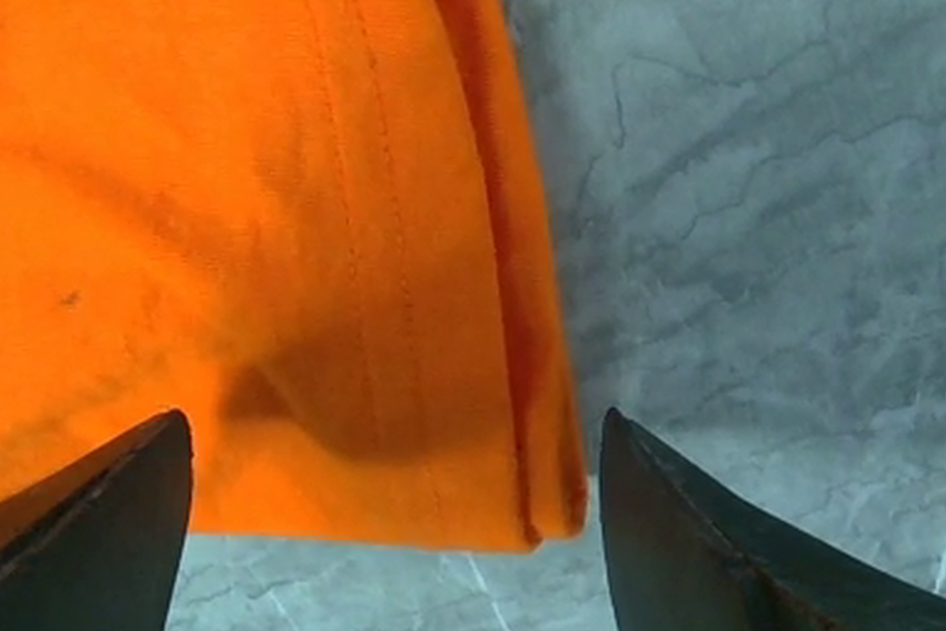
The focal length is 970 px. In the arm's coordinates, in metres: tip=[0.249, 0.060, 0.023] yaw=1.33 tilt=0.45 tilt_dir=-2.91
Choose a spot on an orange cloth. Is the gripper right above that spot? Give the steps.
Orange cloth: pixel (70, 89)
Where the gripper would land: (403, 408)
Offset right in the picture ~ -0.053 m
Offset up in the picture ~ 0.049 m
Picture right, in the arm's axes = (cos(yaw), sin(yaw)) = (cos(1.33), sin(1.33)) = (0.238, 0.971)
Picture up, in the arm's axes = (-sin(yaw), cos(yaw)) = (-0.971, 0.238)
Move = offset right * picture right + offset up * picture up = -0.053 * (0.238, 0.971) + 0.049 * (-0.971, 0.238) = (-0.060, -0.040) m
New position = tip + move = (0.249, 0.060) + (-0.060, -0.040) = (0.189, 0.020) m
Distance to move = sqrt((-0.060)**2 + (-0.040)**2) = 0.072 m
Lined up (within 0.02 m)? 0.072 >= 0.02, so no
